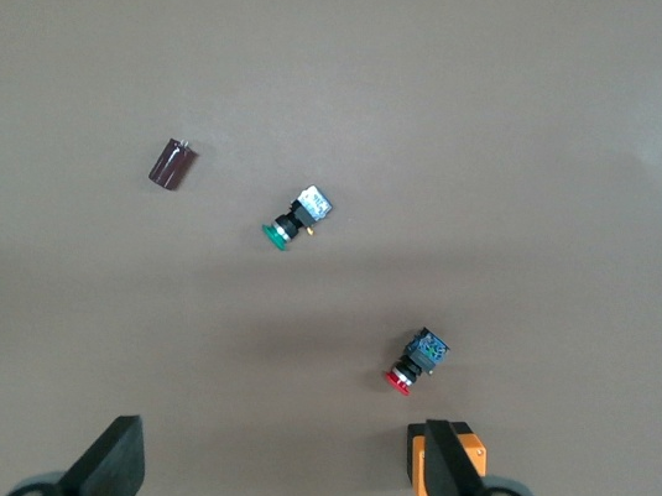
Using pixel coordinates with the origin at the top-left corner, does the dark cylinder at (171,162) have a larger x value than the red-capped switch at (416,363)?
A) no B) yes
A) no
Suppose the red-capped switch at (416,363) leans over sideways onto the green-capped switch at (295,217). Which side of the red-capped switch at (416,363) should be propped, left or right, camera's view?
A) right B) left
B) left
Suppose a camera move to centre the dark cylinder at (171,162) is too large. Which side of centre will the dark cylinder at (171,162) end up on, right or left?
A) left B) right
B) right
